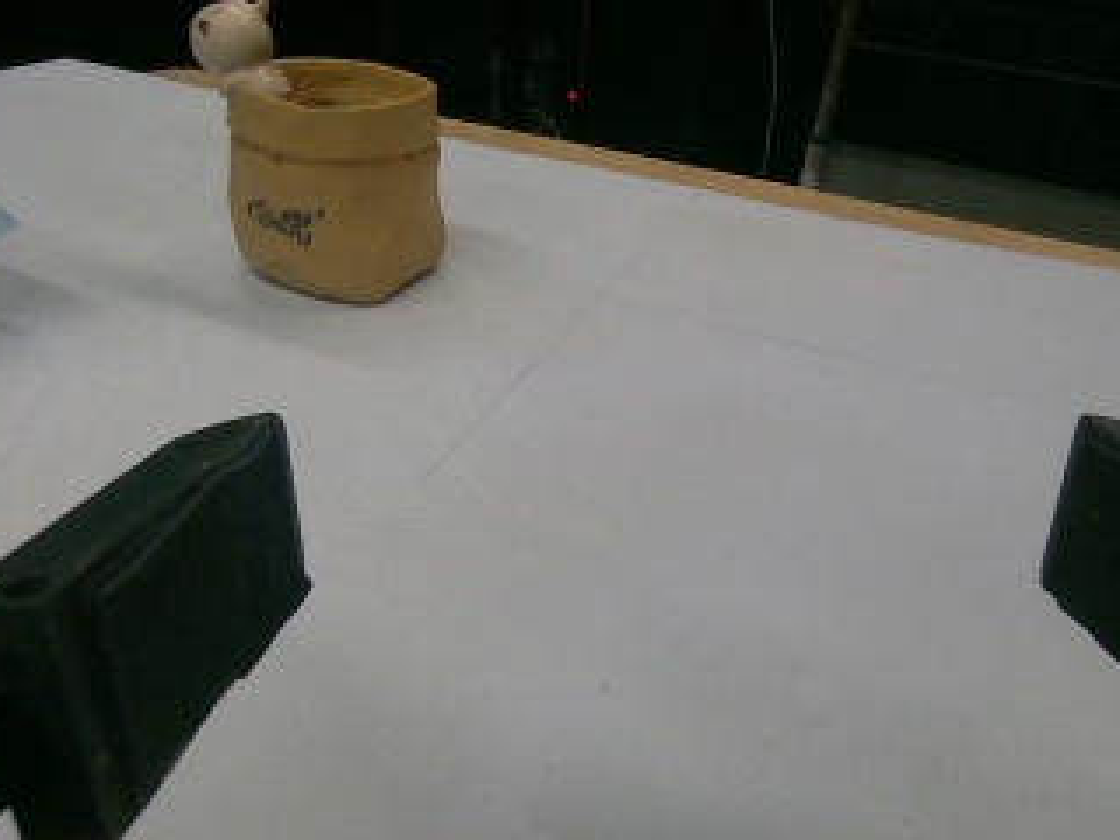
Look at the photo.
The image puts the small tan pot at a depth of 0.274 m.
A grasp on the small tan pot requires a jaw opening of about 0.076 m.
